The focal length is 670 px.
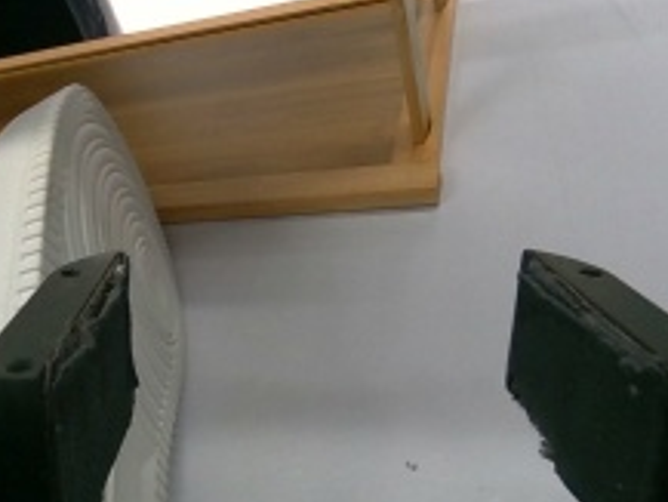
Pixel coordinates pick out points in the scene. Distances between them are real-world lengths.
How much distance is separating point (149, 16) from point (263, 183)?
6.146 feet

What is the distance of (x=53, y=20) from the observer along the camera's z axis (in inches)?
63.56

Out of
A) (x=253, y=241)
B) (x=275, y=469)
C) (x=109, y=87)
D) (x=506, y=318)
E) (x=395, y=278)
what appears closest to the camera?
(x=275, y=469)

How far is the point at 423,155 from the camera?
0.306 m

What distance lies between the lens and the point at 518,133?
12.45 inches

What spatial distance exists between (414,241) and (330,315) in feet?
0.158

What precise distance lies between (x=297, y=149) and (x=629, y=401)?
0.282 meters

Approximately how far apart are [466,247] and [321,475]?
0.358 ft

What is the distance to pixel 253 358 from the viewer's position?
0.253 m

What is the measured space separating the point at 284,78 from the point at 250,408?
23.1 centimetres

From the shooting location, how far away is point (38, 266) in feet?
0.530

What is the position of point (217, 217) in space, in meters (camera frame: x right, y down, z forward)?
(-0.057, -0.016, 0.320)

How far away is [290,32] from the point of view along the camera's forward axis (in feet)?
1.473

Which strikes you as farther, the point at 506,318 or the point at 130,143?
the point at 130,143

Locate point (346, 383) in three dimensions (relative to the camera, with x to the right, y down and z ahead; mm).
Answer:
(4, 46, 236)

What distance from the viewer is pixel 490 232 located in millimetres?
274

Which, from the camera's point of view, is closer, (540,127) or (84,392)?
(84,392)

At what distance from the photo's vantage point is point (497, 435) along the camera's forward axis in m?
0.210

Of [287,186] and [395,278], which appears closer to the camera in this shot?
[395,278]

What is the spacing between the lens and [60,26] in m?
1.624

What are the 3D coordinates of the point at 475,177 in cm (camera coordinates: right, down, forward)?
(6.1, -3.2, 30.1)

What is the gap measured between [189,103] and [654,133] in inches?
10.00

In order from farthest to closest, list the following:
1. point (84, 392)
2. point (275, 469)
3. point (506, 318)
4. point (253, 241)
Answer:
point (253, 241) > point (506, 318) > point (275, 469) > point (84, 392)
